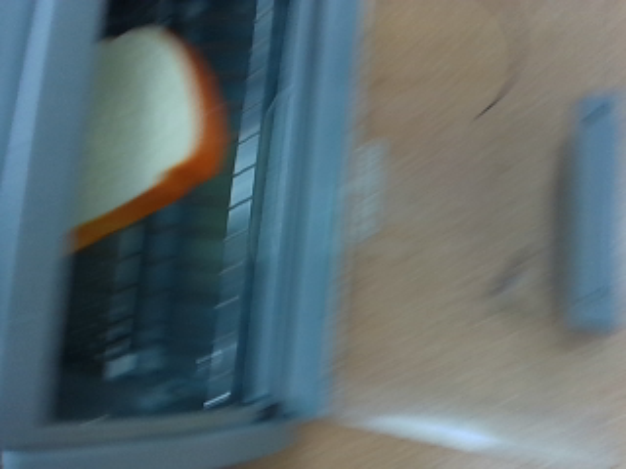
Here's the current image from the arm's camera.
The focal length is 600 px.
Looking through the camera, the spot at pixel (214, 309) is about 37.1 cm away.
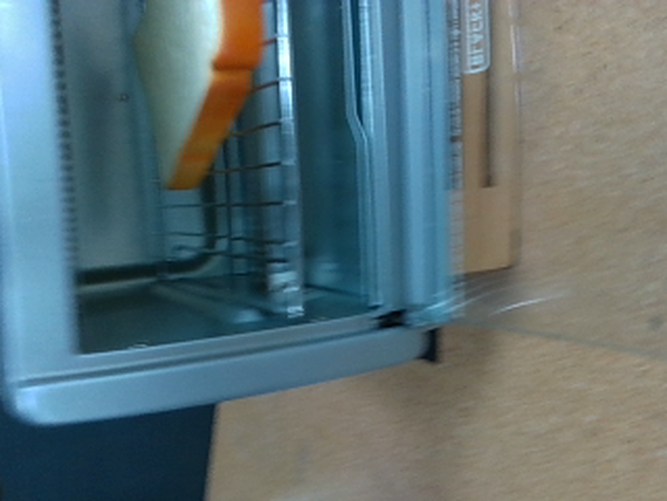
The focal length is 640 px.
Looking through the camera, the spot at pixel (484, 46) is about 27.7 cm away.
